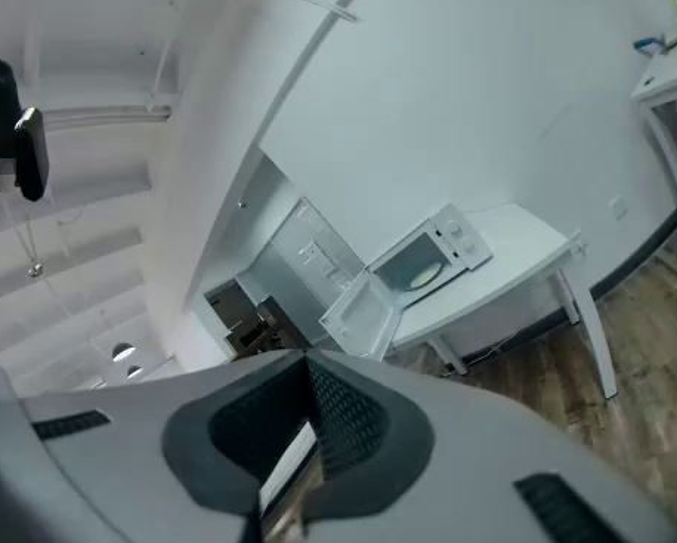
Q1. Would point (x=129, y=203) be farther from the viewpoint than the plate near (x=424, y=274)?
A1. Yes.

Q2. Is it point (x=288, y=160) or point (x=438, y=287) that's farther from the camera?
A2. point (x=288, y=160)

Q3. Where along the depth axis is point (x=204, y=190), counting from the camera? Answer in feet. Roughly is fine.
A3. 6

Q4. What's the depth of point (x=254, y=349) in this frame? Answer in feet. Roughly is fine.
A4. 6

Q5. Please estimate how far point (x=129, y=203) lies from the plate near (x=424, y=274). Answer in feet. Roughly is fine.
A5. 13

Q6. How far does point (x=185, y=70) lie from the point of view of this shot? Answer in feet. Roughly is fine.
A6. 4

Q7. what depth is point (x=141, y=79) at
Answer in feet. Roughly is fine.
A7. 4

